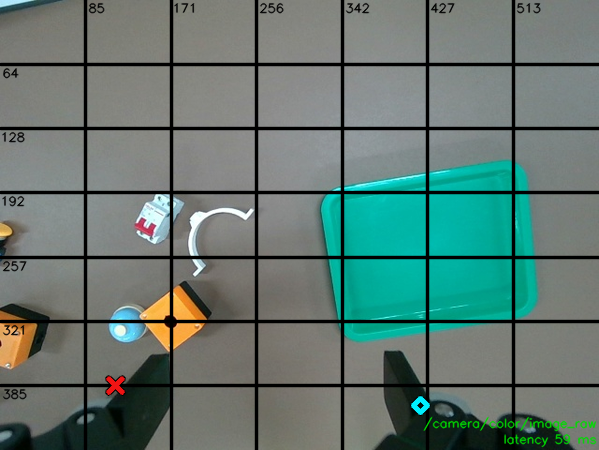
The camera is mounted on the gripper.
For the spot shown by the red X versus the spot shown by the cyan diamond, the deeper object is the spot shown by the red X.
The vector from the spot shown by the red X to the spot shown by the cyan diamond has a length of 72 cm.
